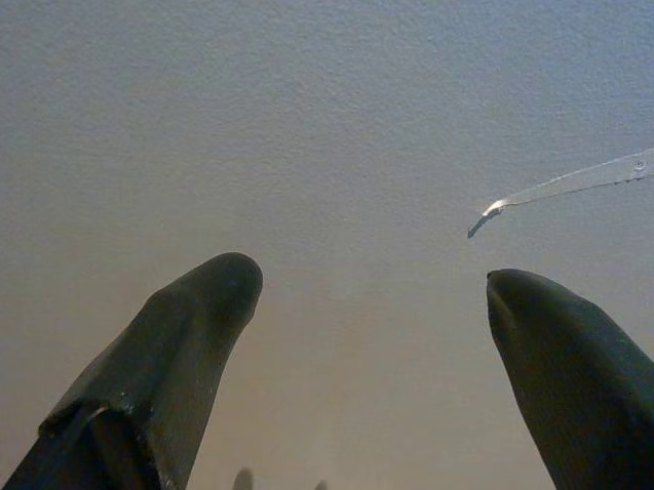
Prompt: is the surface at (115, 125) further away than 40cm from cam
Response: Nope.

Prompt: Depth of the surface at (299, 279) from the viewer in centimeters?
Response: Maybe 21.5cm.

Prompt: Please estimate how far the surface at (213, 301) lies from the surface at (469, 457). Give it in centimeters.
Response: Looks like 33.0cm.

